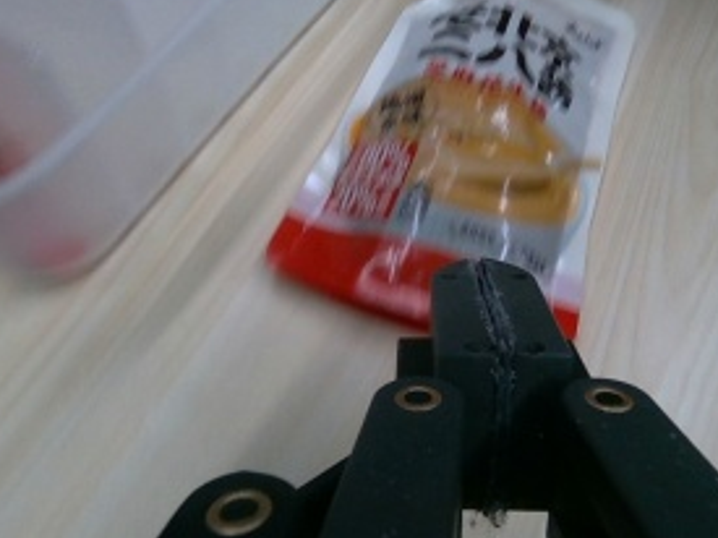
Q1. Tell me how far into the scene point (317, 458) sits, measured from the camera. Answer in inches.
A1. 6.0 inches

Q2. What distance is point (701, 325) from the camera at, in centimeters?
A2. 16.7 centimeters

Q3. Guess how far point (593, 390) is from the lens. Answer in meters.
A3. 0.069 meters

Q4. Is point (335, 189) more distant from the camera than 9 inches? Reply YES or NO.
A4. NO

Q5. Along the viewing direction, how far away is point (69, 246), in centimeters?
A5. 16.0 centimeters

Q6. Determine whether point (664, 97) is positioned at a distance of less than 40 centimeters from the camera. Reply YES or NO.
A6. YES

